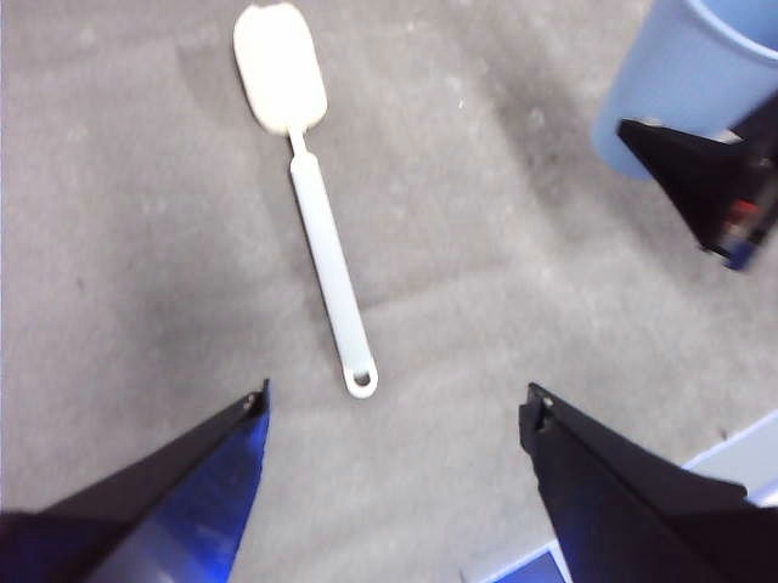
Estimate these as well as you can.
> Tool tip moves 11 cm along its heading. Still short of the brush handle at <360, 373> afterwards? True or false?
True
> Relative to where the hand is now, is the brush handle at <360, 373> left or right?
Should be left.
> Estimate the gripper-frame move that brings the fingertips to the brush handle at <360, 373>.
Move the gripper 2.4 cm left, 9.7 cm down and 19.0 cm forward.
